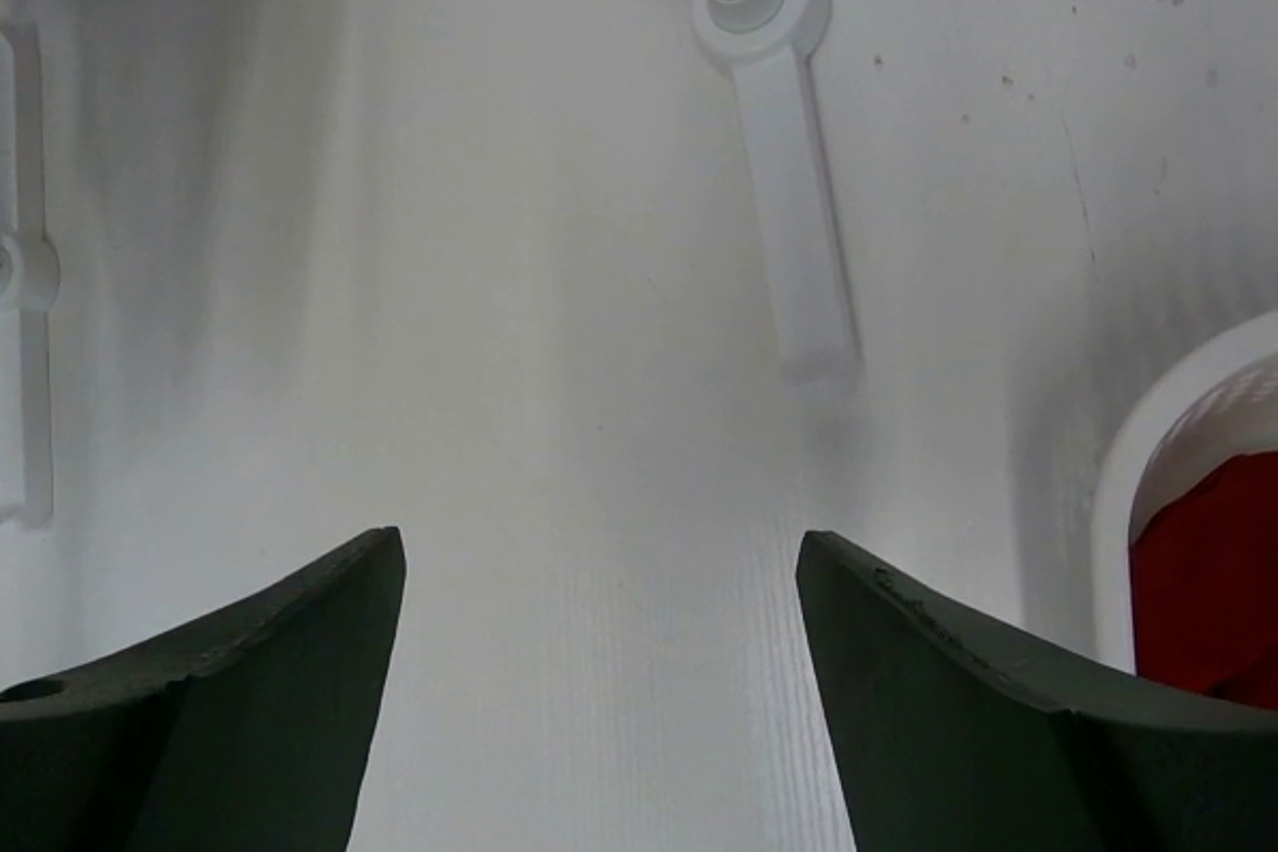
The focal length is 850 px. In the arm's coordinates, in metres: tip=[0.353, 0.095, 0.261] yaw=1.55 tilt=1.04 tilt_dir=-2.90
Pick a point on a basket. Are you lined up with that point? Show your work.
Basket: at (1184, 407)
Spot straight below the gripper: (806, 513)
Offset right in the image ~ 0.125 m
Offset up in the image ~ 0.031 m
Image right, in the arm's axes = (cos(yaw), sin(yaw)) = (cos(1.55), sin(1.55)) = (0.021, 1.000)
Image up, in the arm's axes = (-sin(yaw), cos(yaw)) = (-1.000, 0.021)
Move = offset right * image right + offset up * image up = 0.125 * (0.021, 1.000) + 0.031 * (-1.000, 0.021) = (-0.028, 0.126) m
Goal = tip + move = (0.353, 0.095) + (-0.028, 0.126) = (0.325, 0.221) m
Distance to move = sqrt((-0.028)**2 + 0.126**2) = 0.129 m
Lined up (within 0.02 m)? 0.129 >= 0.02, so no
